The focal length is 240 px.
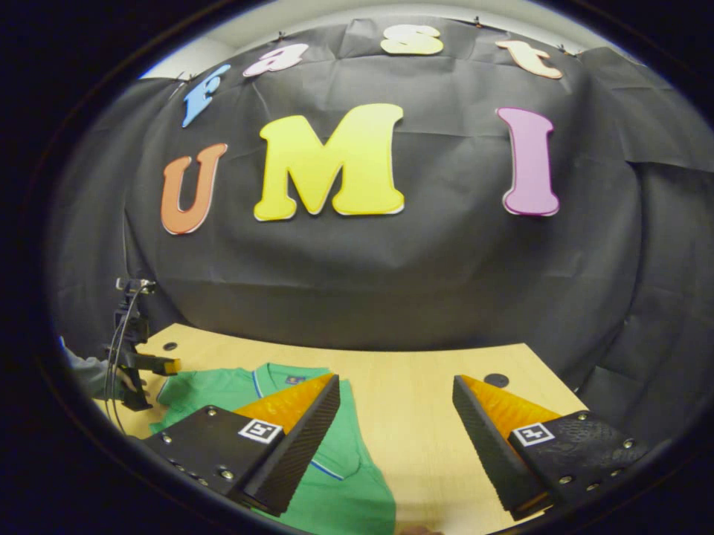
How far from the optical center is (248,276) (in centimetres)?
56.3

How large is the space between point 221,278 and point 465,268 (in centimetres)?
61.3

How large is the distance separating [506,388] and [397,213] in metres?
0.455

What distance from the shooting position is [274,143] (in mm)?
517

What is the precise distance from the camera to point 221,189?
549 mm

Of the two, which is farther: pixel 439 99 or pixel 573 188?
pixel 439 99

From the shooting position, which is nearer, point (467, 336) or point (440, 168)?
point (440, 168)

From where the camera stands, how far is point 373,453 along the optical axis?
241mm

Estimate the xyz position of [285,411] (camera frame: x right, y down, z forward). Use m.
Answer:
(-0.039, 0.079, 0.095)

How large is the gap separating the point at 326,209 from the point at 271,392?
44.1 centimetres

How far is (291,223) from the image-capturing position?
0.528 meters

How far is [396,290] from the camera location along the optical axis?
505 millimetres

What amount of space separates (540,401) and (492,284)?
1.006ft

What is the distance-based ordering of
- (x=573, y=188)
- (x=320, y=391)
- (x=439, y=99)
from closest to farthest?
(x=320, y=391) < (x=573, y=188) < (x=439, y=99)

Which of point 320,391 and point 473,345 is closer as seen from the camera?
point 320,391

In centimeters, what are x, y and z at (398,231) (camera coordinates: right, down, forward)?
(8.3, -8.4, 48.0)

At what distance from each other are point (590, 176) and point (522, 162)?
0.251 m

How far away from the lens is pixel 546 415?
6.1cm

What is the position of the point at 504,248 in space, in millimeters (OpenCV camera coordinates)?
(311, -49, 438)

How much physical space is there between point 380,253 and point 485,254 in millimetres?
224

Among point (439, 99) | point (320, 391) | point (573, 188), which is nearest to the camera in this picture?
point (320, 391)

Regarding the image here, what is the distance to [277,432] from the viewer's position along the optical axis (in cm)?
6.9

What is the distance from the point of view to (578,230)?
38.5cm
